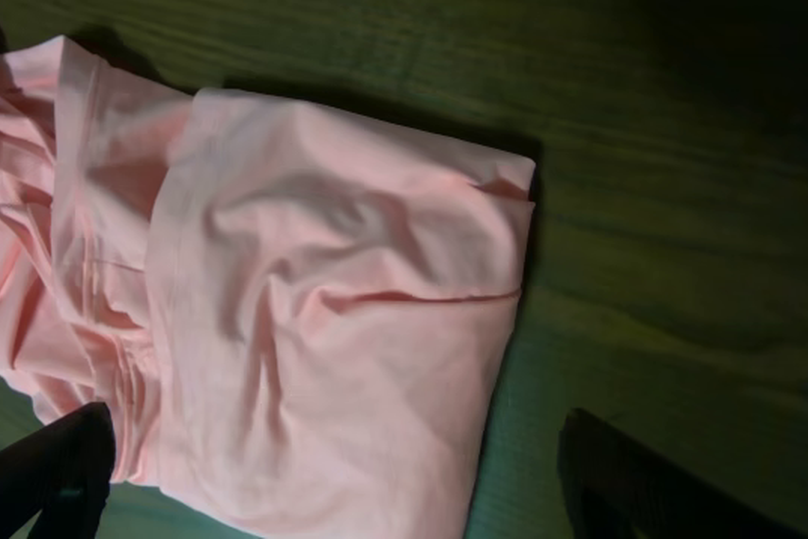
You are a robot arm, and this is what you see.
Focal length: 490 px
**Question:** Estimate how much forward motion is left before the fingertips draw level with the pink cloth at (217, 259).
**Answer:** 12.6cm

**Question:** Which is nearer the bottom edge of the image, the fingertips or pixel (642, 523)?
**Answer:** pixel (642, 523)

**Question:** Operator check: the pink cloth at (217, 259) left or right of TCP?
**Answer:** left

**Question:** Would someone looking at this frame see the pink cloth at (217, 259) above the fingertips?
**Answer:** yes

